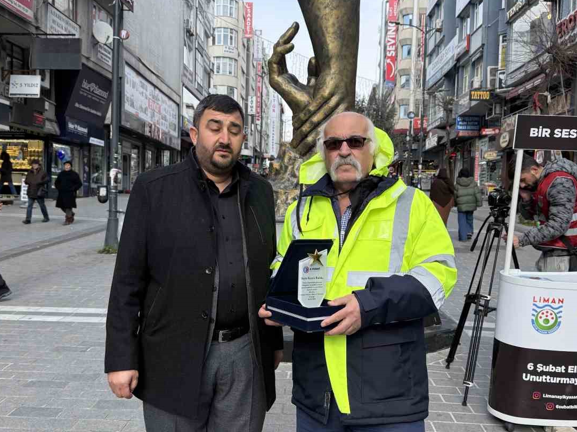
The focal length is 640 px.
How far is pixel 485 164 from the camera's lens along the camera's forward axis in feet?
127

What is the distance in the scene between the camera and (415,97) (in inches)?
2600

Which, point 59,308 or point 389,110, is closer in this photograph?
point 59,308

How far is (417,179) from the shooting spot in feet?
133

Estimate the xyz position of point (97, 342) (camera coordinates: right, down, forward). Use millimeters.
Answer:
(-1812, 1202, 6039)

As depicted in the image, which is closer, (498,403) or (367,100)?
(498,403)

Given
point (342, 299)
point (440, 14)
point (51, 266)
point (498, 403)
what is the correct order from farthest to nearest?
point (440, 14) → point (51, 266) → point (498, 403) → point (342, 299)

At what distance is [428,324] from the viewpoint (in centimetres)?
581

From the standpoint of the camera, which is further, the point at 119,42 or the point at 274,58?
the point at 119,42

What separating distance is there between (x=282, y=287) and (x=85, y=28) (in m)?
29.1

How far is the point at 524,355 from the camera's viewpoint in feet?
13.2

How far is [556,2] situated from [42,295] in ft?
84.8

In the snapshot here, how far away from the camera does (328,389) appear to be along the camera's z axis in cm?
229

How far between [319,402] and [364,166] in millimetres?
877

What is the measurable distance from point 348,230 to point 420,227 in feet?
0.87

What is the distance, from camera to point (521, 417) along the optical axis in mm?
4079

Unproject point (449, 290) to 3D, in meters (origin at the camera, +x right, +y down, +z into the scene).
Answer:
(0.61, 0.28, 2.41)

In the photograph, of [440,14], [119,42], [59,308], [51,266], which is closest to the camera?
[59,308]

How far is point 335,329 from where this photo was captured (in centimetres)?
209

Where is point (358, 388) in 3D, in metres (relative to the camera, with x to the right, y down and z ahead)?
(0.24, 0.60, 2.22)

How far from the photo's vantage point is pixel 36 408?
429cm

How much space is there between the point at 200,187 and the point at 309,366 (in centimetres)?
78

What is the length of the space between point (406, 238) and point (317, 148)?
552mm
